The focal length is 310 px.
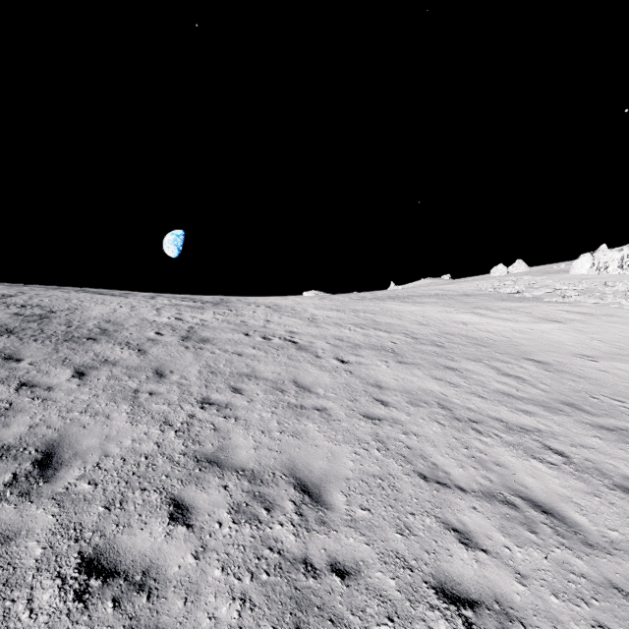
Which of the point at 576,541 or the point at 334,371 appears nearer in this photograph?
the point at 576,541

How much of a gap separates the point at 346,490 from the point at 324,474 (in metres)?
0.50

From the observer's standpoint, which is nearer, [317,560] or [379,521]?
[317,560]

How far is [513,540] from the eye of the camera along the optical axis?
15.5 ft

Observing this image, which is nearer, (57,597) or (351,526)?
(57,597)

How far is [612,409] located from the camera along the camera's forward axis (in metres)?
9.68

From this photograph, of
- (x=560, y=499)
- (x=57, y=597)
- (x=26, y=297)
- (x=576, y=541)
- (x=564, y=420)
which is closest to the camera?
(x=57, y=597)

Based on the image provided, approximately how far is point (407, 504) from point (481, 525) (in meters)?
1.13

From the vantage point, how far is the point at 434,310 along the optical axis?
971 inches

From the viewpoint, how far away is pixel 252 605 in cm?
338

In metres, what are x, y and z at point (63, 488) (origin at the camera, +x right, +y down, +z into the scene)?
(-3.61, 2.51, 4.53)

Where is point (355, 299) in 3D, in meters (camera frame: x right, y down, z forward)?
(4.29, -1.60, 33.09)

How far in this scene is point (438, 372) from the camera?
11656 millimetres

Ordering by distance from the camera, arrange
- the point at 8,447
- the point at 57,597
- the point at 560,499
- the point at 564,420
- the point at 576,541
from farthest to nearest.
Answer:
the point at 564,420, the point at 560,499, the point at 8,447, the point at 576,541, the point at 57,597

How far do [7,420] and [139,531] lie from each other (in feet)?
13.5

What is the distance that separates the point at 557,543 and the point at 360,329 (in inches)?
522

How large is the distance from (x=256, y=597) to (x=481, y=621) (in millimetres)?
2541

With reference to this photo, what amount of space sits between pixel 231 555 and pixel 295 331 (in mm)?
12589

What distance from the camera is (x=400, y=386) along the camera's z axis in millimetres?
10125

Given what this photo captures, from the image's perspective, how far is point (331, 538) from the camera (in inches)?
171

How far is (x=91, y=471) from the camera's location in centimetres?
494

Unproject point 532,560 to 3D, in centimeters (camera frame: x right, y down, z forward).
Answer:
(306, 346, 442)

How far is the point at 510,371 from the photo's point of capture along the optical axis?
1223 cm
